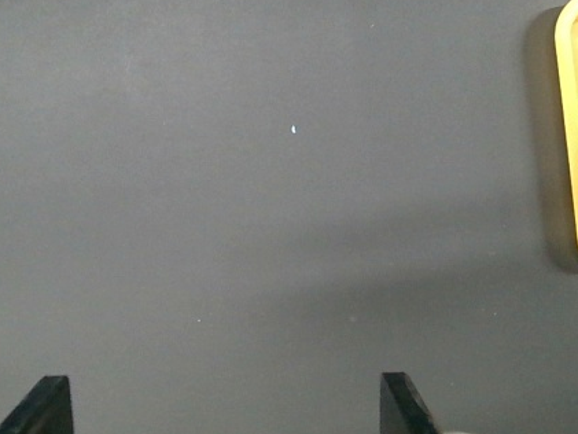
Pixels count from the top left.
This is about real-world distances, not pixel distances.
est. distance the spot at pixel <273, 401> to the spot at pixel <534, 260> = 30.7 cm
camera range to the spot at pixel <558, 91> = 52.1 cm
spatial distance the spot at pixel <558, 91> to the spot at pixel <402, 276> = 23.3 cm
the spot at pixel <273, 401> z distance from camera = 57.1 cm
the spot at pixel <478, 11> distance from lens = 50.5 cm
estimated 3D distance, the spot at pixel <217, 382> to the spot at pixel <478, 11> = 45.2 cm
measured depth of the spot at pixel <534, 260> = 55.2 cm
